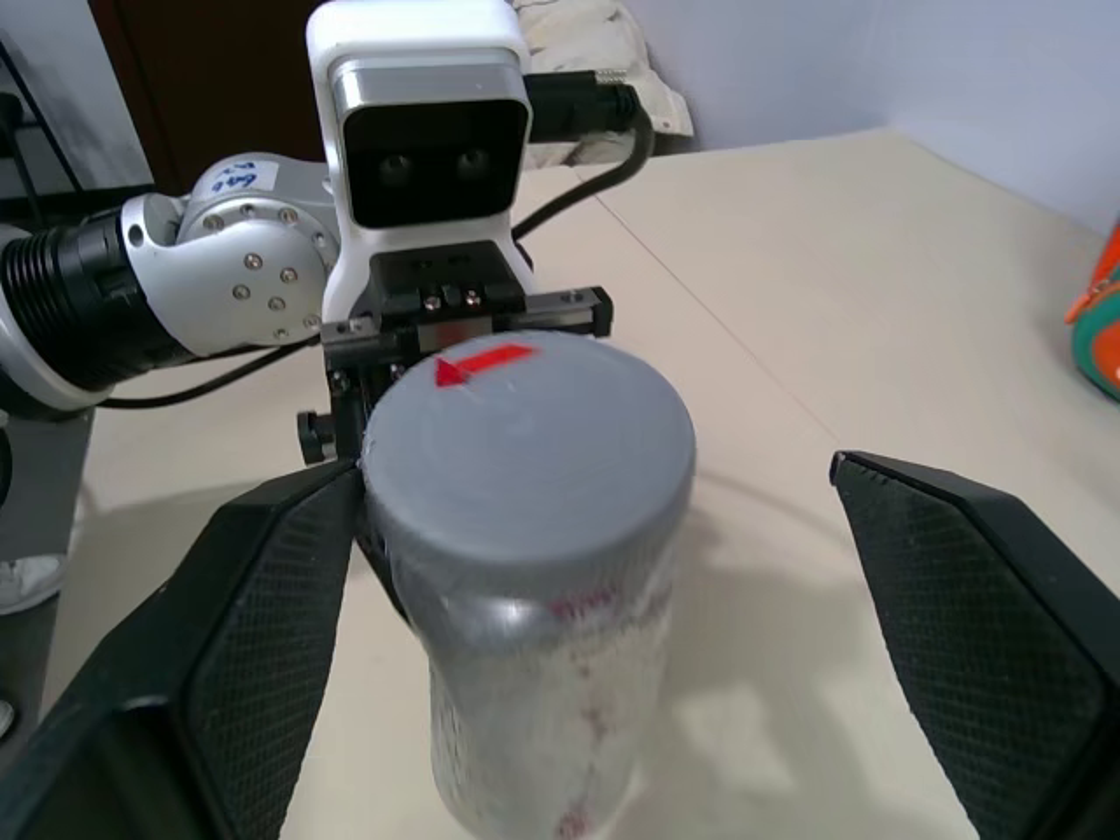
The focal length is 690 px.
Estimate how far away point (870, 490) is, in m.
0.094
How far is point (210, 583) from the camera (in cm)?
6.5
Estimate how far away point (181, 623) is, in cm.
6.1
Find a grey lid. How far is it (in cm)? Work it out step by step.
Pixel: (534, 473)
Edges: (371, 498), (690, 422)
Span in the image = √((690 - 371)² + (498 - 422)²) = 328 px
True span ≈ 4.7 cm
Depth = focal length × true span / span in the image = 690 × 4.7 / 328 = 9.9 cm
